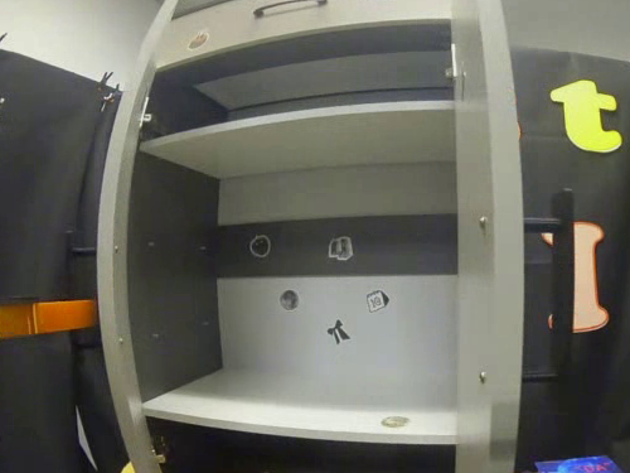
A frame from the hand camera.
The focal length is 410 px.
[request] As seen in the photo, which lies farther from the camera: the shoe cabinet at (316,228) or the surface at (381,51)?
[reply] the shoe cabinet at (316,228)
